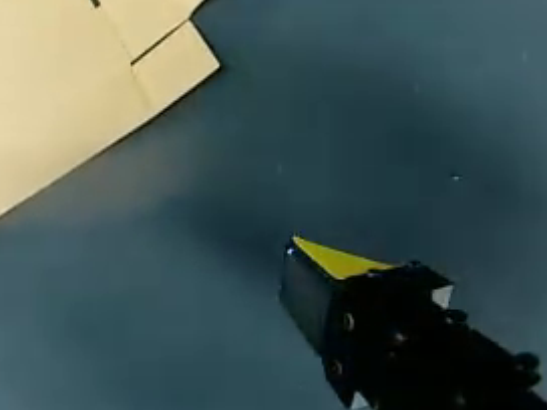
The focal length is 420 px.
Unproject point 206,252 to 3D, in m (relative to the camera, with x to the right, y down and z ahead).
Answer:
(-0.036, 0.026, 0.232)

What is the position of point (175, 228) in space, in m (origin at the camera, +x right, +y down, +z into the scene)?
(-0.053, 0.013, 0.233)

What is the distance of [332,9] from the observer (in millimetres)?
220

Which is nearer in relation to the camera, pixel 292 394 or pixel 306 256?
pixel 306 256

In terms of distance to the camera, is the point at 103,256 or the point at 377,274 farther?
the point at 103,256

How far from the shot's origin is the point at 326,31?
8.70 inches

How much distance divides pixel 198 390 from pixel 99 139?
165mm

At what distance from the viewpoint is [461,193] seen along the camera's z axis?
0.222 m

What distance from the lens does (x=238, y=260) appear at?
23.2cm

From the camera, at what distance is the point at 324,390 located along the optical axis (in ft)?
0.767

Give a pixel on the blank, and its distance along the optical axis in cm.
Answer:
[19, 21], 23.1 cm

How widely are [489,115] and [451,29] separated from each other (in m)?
0.053

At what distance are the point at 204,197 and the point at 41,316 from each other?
0.135 metres

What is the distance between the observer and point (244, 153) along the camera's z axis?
0.228 m

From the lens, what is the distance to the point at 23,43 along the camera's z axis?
0.232 meters

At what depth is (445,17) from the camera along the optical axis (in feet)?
0.710

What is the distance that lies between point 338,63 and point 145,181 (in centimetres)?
12.7
